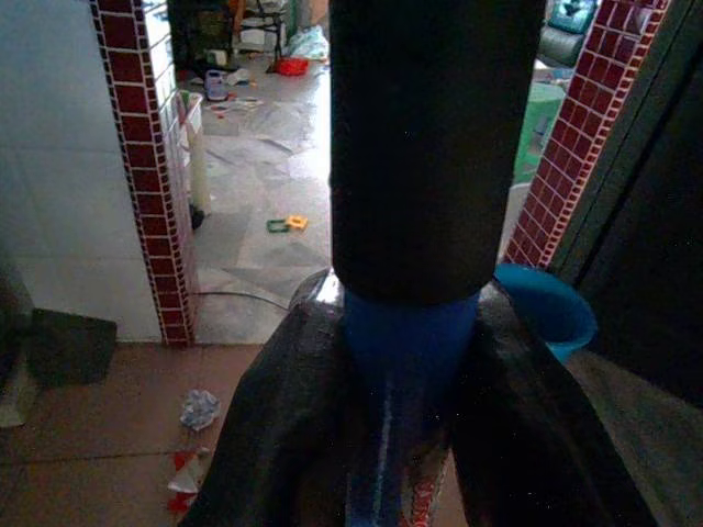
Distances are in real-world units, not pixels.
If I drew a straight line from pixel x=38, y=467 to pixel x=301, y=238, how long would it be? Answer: 0.896 metres.
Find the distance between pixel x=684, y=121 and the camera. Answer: 0.882 metres.
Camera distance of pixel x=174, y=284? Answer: 0.963 metres.
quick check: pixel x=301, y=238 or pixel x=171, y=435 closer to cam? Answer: Pixel x=171, y=435.
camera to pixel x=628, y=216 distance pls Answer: 1.011 metres.
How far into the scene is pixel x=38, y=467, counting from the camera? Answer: 0.831 metres.
